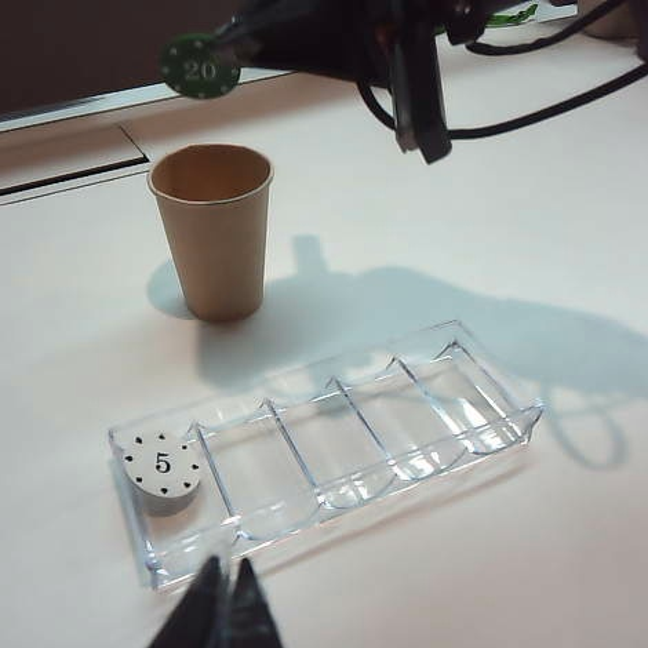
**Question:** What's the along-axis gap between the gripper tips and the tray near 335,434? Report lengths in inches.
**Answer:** 7.9 in

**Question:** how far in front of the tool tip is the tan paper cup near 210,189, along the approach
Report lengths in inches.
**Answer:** 13.4 in

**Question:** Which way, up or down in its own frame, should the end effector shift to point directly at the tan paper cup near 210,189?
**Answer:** down

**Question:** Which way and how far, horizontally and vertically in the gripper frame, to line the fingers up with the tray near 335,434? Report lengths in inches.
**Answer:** 1.3 in right / 5.1 in down

